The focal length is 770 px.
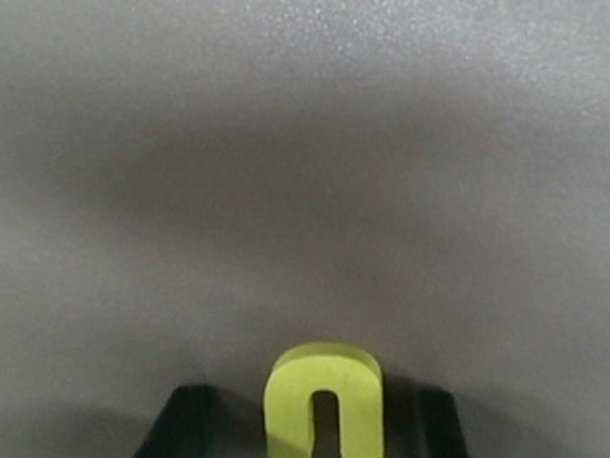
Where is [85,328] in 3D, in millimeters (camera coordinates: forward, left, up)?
(159, 43, -20)

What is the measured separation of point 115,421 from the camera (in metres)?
0.16

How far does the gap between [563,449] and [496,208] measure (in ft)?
0.17

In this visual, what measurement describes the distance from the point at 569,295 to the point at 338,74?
63 mm

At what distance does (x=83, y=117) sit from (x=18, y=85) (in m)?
0.01

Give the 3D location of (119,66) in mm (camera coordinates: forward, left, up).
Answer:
(147, 35, 31)

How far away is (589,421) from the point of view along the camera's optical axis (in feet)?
0.51

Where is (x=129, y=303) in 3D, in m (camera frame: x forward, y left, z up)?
(0.157, 0.035, -0.014)

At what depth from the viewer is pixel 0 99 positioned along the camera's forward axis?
0.15 m

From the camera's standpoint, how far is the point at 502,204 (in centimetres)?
14.7

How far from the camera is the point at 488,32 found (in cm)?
14.0

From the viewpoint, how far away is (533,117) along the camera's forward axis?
5.63 inches

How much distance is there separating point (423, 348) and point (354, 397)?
0.68 inches

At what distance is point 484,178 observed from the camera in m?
0.15

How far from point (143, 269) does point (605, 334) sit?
9.3cm

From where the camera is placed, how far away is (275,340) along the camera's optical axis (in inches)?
6.17

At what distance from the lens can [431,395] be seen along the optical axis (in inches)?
6.00
